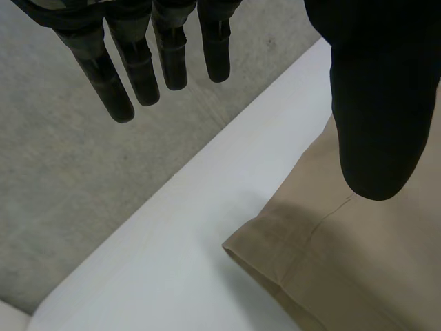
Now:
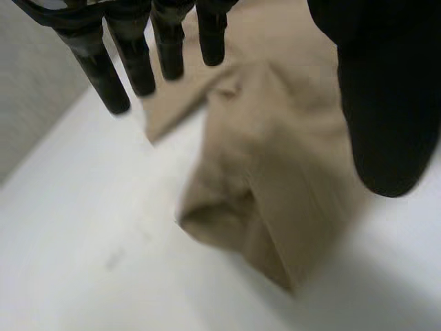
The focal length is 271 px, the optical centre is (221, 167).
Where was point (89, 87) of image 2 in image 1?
[182, 166]
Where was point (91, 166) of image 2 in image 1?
[179, 318]
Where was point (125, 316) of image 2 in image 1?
out of view
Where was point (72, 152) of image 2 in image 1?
[150, 266]
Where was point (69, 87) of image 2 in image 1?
[159, 165]
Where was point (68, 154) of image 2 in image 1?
[145, 269]
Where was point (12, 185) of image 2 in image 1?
[72, 286]
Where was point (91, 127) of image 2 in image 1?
[181, 230]
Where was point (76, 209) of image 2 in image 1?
out of view
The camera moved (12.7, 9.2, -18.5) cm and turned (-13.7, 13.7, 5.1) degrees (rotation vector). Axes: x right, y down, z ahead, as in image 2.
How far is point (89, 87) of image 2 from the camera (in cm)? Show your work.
Match in image 1: (182, 166)
Lens distortion: small
Without the rotation = (182, 166) rotated by (13.7, -13.7, -5.1) degrees = (107, 104)
Shift in x = 107 - 89 = 18 px
Pixels from centre = 107 - 221 = -114 px
Depth = (focal length * move right - pixels from centre * move ahead) / shift = (271 * 12.7 - (-114) * (-18.5)) / 18 = (3441.7 - 2109) / 18 = 1332.7 / 18 = 74.0 cm
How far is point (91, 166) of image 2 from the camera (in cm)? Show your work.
Match in image 1: (179, 318)
Lens distortion: small
Without the rotation = (179, 318) rotated by (13.7, -13.7, -5.1) degrees = (127, 253)
Shift in y = 253 - 166 = 87 px
Pixels from centre = 253 - 167 = 86 px
Depth = (focal length * move down - pixels from centre * move ahead) / shift = (271 * 9.2 - 86 * (-18.5)) / 87 = (2493.2 - (-1591)) / 87 = 4084.2 / 87 = 46.9 cm
